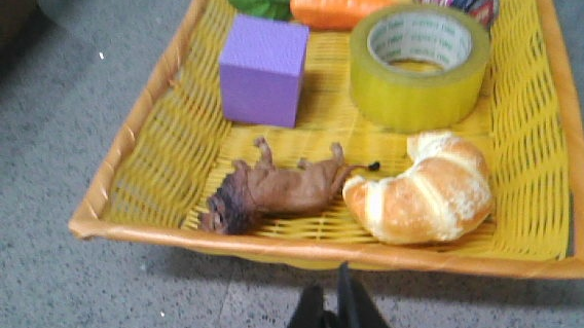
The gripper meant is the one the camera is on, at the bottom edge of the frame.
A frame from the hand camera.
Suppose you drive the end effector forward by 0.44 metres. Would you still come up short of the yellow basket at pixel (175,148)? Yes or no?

no

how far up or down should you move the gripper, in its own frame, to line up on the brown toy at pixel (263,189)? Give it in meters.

The gripper's vertical error to the brown toy at pixel (263,189), expressed in its own frame, is 0.050 metres down.

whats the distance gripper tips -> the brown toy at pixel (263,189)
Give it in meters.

The straight-line distance between the gripper tips and the brown toy at pixel (263,189) is 0.223 metres.

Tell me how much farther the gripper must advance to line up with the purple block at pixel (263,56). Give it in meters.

Projected onto the approach axis, the distance from the fingertips to the purple block at pixel (263,56) comes to 0.287 metres.

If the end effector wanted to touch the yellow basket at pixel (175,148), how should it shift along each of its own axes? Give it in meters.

The hand-frame displacement from the fingertips to the yellow basket at pixel (175,148) is 0.113 metres left, 0.033 metres down and 0.250 metres forward.

